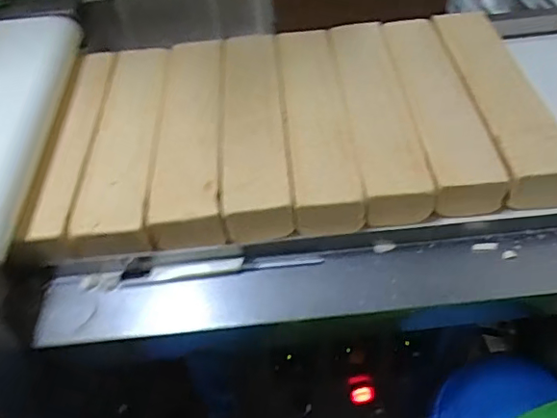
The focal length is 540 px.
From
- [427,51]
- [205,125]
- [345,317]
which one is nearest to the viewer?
[345,317]

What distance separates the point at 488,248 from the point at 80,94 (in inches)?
21.41

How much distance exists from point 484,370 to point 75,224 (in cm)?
51.9

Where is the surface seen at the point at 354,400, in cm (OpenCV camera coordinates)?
(10.4, 26.2, 74.2)

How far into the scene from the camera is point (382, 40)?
759 millimetres

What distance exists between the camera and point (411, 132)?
0.62 metres

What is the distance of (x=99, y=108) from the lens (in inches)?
27.15

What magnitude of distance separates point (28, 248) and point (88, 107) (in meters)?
0.22

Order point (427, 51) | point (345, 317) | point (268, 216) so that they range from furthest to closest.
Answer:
point (427, 51) > point (268, 216) > point (345, 317)

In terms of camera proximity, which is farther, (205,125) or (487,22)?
(487,22)

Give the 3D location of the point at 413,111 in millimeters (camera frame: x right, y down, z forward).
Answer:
(165, -119, 656)

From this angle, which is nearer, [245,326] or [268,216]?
[245,326]

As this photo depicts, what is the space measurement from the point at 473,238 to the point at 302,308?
199 millimetres

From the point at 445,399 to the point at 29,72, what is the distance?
2.210ft

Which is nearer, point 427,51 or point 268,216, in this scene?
point 268,216

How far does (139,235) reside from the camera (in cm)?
56.3

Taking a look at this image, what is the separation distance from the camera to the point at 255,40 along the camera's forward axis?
76.0 cm

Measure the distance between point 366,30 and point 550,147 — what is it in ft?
1.04

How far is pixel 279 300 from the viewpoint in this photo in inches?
20.94

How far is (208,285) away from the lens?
0.55m

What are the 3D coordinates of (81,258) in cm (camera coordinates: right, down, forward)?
(-20.4, 5.1, 56.9)

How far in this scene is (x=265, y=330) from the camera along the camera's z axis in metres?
0.53

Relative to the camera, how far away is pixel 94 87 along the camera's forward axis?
2.375 ft
